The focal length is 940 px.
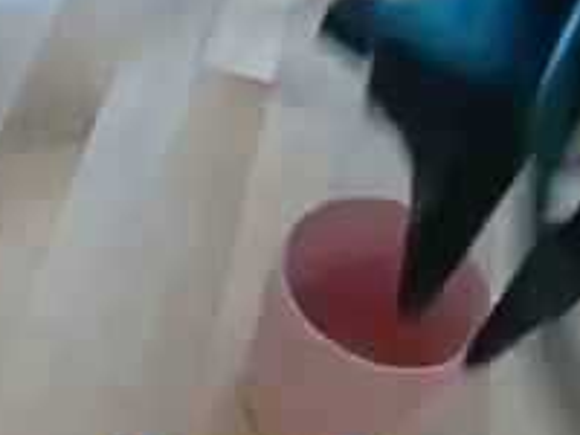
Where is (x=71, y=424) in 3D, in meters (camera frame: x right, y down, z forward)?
(-0.100, 0.094, 0.413)

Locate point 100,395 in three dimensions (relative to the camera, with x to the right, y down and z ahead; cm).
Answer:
(-8.9, 8.3, 42.6)

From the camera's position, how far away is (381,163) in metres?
0.58

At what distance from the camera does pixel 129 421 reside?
422 millimetres

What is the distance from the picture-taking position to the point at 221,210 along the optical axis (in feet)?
1.71

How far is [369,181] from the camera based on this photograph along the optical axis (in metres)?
0.57

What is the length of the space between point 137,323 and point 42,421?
73 millimetres

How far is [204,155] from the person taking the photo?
0.55 m

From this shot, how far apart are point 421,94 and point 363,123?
31.3 cm

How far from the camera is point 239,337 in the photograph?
47.0 cm

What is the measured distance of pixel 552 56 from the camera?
0.28 metres

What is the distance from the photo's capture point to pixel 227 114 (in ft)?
1.88

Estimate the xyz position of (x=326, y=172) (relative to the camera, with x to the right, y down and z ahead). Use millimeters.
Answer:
(19, -25, 563)

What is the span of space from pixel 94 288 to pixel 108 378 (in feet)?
0.17

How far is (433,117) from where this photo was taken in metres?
0.28
